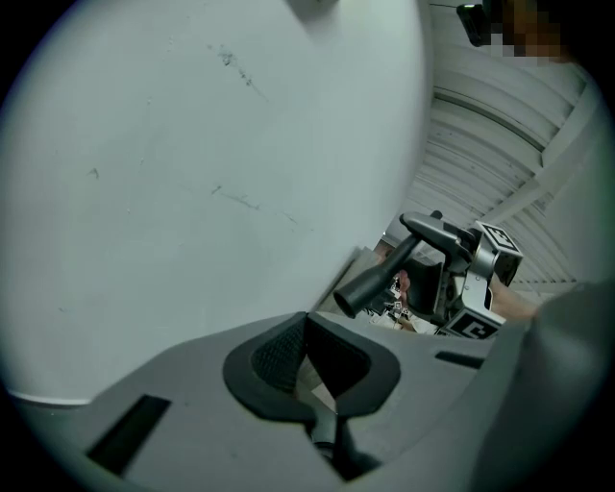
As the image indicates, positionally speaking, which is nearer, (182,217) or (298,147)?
(182,217)

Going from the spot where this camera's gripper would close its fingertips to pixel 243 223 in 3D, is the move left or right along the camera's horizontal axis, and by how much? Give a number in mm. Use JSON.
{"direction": "left", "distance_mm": 126}

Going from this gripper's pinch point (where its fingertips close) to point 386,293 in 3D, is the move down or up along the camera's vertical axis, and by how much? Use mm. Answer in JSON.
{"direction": "down", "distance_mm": 1124}

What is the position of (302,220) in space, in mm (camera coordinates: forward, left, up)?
(381, 14, 65)

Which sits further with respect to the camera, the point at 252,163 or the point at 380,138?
the point at 380,138

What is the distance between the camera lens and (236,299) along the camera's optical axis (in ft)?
1.140

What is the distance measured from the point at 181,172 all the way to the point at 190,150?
30mm

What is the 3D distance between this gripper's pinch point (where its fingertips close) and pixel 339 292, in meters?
0.052

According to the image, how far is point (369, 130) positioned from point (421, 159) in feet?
5.588

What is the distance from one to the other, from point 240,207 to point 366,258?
0.863 m

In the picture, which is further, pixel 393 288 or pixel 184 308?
pixel 393 288

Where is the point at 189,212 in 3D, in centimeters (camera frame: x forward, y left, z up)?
(17.3, 17.0, 4.7)

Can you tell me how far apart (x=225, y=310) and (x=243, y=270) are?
13.5 centimetres

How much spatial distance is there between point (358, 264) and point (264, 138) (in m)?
0.899

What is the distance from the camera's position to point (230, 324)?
1.232 ft

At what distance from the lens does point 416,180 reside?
1994mm

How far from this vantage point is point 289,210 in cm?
32.8

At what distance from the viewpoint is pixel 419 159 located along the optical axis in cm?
127.1

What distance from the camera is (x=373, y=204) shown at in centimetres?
76.7

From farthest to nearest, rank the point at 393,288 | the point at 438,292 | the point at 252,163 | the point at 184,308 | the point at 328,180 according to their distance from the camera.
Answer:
the point at 393,288 → the point at 328,180 → the point at 184,308 → the point at 252,163 → the point at 438,292

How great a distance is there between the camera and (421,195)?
2.262 m

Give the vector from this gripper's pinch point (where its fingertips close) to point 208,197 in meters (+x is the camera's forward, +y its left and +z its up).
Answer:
(0.073, 0.154, 0.123)

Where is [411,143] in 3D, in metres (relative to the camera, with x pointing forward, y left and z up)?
(0.770, -0.737, 0.719)

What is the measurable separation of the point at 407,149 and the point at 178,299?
4.330 feet

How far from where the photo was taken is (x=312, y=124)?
235 mm

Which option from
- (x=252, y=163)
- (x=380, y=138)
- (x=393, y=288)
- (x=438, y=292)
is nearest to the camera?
(x=438, y=292)

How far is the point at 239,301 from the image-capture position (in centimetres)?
35.9
